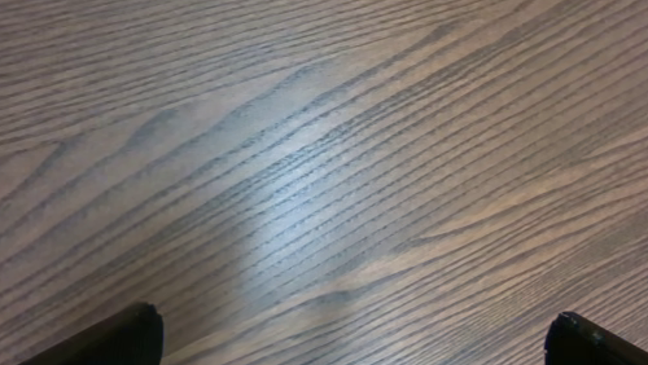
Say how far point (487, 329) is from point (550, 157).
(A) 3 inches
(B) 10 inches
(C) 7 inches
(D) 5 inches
(D)
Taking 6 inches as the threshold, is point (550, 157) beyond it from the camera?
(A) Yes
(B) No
(A)
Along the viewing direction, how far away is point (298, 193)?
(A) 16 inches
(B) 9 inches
(B)
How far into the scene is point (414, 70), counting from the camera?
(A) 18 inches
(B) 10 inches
(B)
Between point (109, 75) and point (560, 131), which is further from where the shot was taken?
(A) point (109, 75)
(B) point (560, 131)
(B)
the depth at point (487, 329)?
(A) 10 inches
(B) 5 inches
(A)
